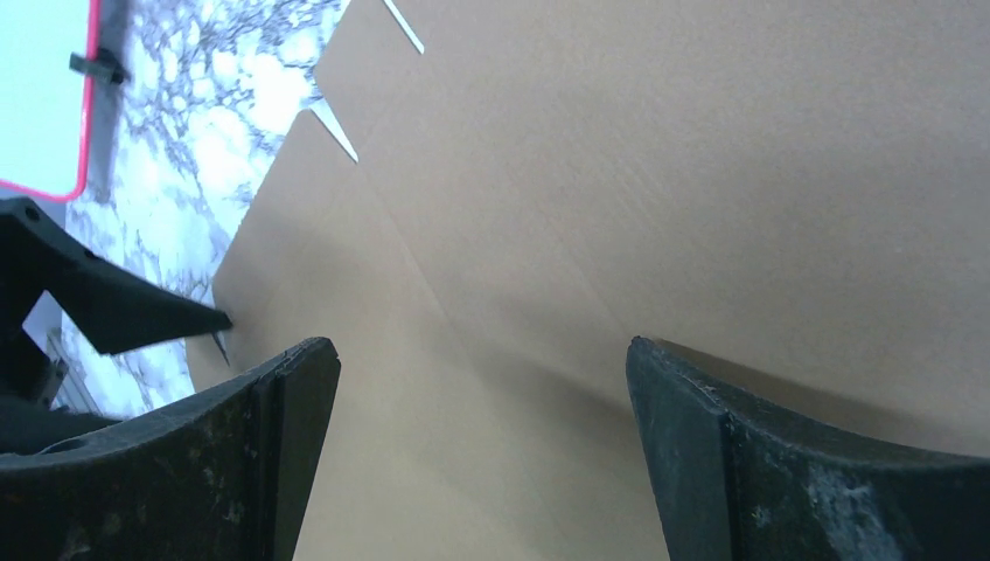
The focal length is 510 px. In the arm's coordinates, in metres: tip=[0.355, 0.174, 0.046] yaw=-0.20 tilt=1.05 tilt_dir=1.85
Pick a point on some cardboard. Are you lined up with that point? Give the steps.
Cardboard: pixel (689, 174)
Spot straight below the gripper: (543, 338)
Offset right in the picture: about 0.051 m
Offset up in the picture: about 0.049 m
Picture right, in the arm's axes = (cos(yaw), sin(yaw)) = (cos(-0.20), sin(-0.20)) = (0.980, -0.199)
Picture up, in the arm's axes = (-sin(yaw), cos(yaw)) = (0.199, 0.980)
Move = offset right * picture right + offset up * picture up = 0.051 * (0.980, -0.199) + 0.049 * (0.199, 0.980) = (0.060, 0.038) m
New position = tip + move = (0.355, 0.174) + (0.060, 0.038) = (0.415, 0.212) m
Distance to move = sqrt(0.060^2 + 0.038^2) = 0.071 m
Lined up (within 0.02 m)? 0.071 >= 0.02, so no
